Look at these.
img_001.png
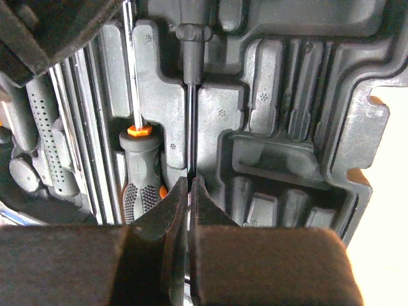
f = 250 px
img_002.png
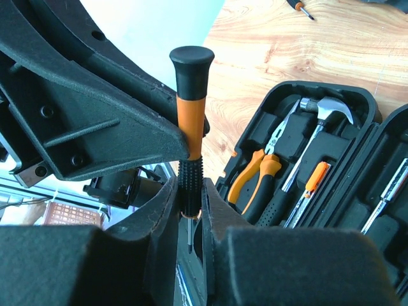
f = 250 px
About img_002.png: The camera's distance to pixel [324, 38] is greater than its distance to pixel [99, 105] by 20 centimeters.
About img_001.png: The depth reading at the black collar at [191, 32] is 11 centimeters.
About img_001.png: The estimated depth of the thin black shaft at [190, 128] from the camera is 13 centimeters.
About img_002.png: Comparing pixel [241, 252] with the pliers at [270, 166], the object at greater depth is the pliers at [270, 166].
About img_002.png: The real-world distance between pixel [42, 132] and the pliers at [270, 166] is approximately 22 centimeters.
